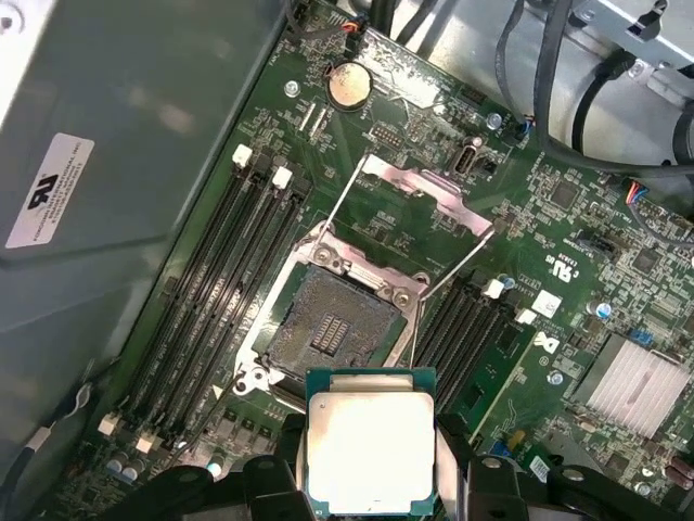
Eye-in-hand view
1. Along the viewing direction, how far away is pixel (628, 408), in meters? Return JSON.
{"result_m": 0.228}
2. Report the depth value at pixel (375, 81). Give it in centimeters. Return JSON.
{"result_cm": 21.1}
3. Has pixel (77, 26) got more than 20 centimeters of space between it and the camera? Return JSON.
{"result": false}
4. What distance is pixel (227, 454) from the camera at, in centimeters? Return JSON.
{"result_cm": 23.4}
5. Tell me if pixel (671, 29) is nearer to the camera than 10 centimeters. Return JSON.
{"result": false}
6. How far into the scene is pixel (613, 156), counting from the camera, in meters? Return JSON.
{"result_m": 0.234}
